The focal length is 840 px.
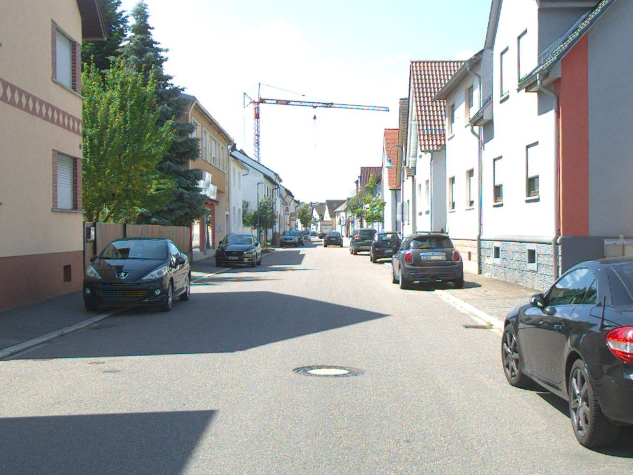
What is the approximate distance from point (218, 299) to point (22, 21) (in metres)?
7.04

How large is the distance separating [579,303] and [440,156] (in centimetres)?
3315

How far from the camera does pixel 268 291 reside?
21.3 m

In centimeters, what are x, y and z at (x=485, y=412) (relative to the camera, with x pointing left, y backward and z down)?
(-145, -717, 142)

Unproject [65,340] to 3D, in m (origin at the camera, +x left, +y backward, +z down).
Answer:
(3.76, -12.63, 1.46)

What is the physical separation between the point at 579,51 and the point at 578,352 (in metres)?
13.8

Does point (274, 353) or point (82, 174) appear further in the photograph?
point (82, 174)

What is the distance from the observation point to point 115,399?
779cm

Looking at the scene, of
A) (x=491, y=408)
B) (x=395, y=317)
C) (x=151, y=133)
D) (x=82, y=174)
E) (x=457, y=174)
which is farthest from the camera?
(x=457, y=174)

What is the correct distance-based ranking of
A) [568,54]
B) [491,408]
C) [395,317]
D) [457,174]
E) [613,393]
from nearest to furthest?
[613,393], [491,408], [395,317], [568,54], [457,174]

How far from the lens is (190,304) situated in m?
18.1

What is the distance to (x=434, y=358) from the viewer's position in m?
10.2

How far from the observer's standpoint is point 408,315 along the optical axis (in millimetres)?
15624

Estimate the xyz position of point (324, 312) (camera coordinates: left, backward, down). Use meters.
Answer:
(-0.15, -15.95, 1.35)

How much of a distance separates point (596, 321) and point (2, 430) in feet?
15.2

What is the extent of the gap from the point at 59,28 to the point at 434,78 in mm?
25898

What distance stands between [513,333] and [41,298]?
40.7 ft

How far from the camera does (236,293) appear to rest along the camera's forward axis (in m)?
20.9

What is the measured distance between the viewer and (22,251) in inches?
665

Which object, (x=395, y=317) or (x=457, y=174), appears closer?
(x=395, y=317)

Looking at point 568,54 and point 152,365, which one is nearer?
point 152,365

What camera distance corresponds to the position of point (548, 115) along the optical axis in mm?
19868

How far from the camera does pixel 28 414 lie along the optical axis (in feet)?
23.7
